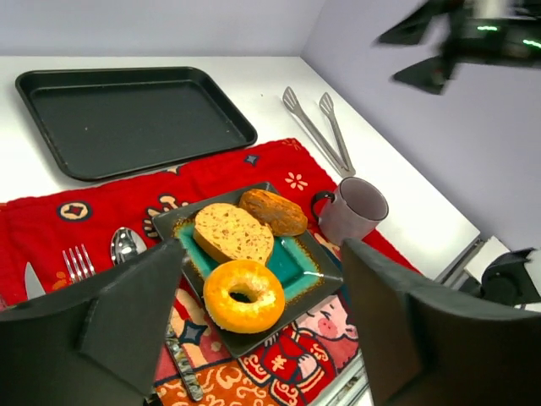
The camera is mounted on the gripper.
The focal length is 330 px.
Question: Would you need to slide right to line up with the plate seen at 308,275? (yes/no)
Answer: Yes

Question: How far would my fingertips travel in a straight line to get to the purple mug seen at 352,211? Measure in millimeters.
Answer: 369

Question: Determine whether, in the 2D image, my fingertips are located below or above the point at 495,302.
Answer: Above

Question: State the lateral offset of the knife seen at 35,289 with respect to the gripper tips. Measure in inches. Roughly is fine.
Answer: left by 9

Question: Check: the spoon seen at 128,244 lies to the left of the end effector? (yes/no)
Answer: Yes

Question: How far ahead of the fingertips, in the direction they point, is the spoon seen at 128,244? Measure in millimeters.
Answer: 130

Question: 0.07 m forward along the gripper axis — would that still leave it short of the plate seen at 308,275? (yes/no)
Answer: Yes

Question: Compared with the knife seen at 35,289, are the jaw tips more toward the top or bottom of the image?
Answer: Top

